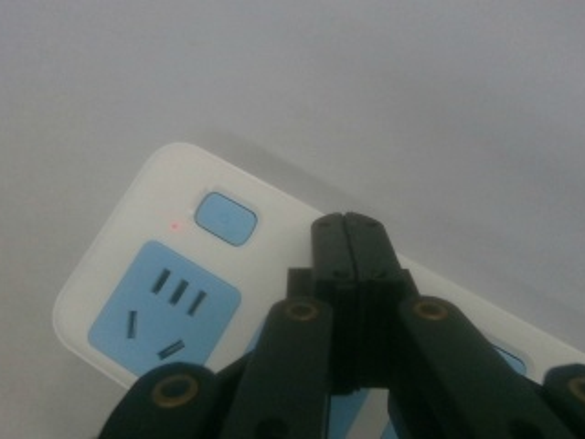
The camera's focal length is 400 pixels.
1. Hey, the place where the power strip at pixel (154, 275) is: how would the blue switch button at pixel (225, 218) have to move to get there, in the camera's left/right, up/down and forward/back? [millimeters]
20 mm to the left, 16 mm down, 3 mm back
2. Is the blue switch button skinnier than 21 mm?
yes
